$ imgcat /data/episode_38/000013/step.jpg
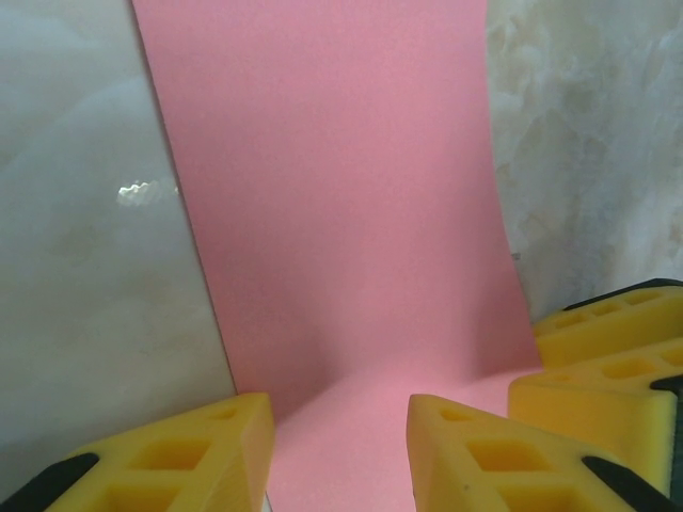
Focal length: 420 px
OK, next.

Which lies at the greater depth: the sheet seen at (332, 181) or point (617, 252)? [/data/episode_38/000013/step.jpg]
point (617, 252)

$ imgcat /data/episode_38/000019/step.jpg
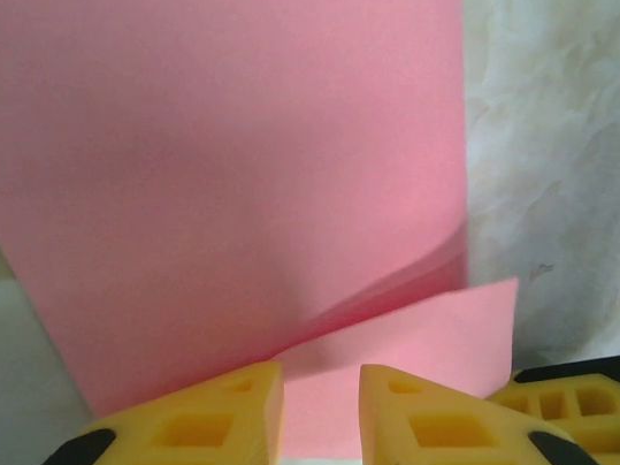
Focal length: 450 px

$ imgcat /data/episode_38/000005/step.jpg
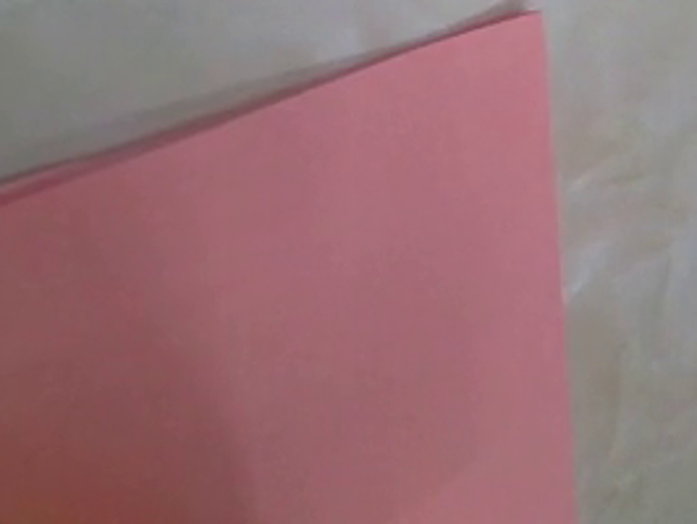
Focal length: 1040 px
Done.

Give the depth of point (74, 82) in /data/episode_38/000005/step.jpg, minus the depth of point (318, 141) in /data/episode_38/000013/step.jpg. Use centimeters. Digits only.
-2.1

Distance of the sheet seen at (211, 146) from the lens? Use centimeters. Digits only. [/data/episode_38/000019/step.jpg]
7.6

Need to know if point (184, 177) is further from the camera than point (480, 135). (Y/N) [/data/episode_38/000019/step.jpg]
N

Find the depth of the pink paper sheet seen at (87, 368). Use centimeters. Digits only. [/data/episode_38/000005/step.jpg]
7.8

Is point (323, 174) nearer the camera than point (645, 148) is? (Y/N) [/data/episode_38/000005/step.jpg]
Y

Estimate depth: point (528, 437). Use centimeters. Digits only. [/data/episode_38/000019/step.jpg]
6.2

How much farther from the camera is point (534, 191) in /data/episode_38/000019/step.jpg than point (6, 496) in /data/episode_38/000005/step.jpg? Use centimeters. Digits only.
5.9

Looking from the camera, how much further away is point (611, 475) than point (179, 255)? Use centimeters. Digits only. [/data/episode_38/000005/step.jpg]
5.8

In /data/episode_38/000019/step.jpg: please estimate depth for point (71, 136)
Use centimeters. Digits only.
6.4

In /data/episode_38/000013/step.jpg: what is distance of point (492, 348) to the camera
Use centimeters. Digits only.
14.4

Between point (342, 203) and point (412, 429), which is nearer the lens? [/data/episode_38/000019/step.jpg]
point (412, 429)

